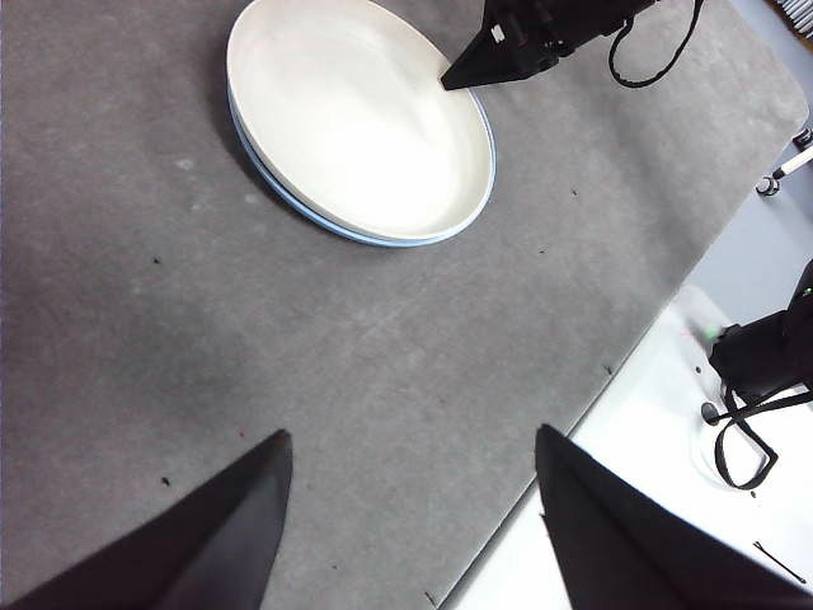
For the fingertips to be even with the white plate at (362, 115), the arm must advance 0.353 m.
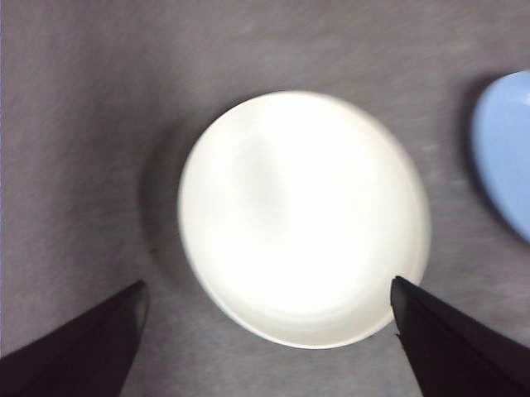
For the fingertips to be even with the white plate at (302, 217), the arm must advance 0.189 m.
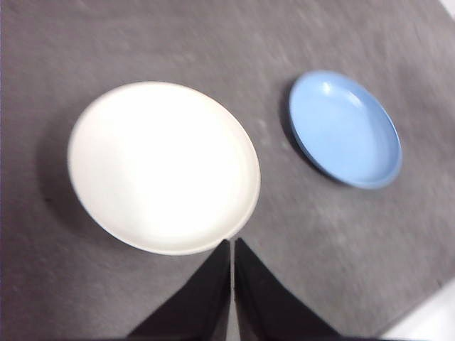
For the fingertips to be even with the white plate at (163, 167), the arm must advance 0.236 m.
